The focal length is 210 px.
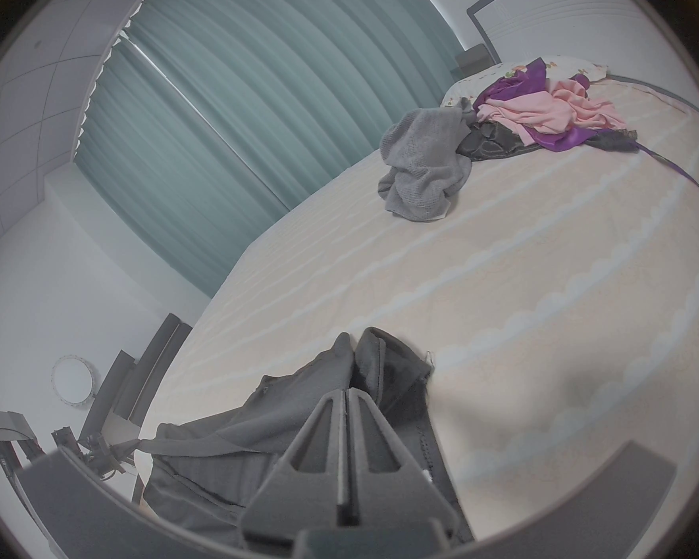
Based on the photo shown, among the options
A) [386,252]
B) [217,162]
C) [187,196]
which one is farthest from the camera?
[187,196]

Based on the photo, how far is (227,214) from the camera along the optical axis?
1594 millimetres

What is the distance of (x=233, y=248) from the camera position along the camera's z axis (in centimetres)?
182.0

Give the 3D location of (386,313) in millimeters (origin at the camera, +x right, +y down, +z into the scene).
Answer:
(38, 35, 210)

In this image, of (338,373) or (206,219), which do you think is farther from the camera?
(206,219)

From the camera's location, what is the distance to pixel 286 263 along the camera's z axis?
0.526 m

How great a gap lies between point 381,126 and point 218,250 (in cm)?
182.2

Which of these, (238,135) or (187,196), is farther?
(187,196)

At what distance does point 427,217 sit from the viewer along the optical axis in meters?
0.264

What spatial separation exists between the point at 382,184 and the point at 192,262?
2.383 meters

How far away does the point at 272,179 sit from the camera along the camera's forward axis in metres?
1.412

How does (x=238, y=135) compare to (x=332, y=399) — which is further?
(x=238, y=135)

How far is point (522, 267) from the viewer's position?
0.485ft

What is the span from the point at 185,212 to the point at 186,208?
2.20 inches

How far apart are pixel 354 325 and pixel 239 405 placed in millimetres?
208

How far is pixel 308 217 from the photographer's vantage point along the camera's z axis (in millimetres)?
770

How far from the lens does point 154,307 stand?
5.320ft

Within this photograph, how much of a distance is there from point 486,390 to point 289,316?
0.937 ft

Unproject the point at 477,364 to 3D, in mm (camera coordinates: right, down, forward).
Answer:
(92, 59, 126)

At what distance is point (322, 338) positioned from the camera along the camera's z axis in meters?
0.242

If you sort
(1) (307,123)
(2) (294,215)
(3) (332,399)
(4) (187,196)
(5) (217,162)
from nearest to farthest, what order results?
(3) (332,399), (2) (294,215), (1) (307,123), (5) (217,162), (4) (187,196)

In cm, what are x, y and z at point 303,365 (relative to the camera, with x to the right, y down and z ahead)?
(-5.5, 10.1, 22.8)

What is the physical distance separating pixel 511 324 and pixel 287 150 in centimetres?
158.7
